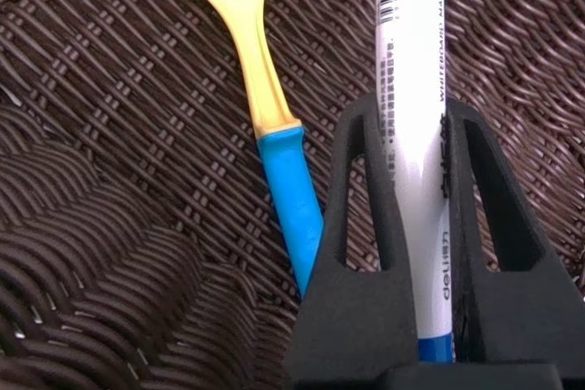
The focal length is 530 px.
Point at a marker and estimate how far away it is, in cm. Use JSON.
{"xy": [412, 98], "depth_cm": 16.5}
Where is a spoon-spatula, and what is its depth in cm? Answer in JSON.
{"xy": [240, 24], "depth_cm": 18.5}
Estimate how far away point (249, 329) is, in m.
0.170
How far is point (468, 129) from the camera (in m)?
0.164
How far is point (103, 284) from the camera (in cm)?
13.0
